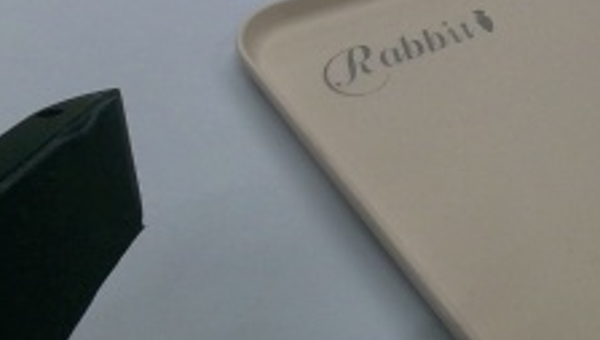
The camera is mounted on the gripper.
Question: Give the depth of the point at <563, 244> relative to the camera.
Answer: 18.9 cm.

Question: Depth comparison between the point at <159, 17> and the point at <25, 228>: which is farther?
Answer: The point at <159, 17>.

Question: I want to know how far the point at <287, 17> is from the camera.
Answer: 27.6 cm.

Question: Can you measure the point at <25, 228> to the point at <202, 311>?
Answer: 11.4 cm.

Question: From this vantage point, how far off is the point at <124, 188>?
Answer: 9.2 cm.

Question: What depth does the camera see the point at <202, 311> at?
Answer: 18.0 cm.

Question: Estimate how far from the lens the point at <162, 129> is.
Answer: 23.4 cm.

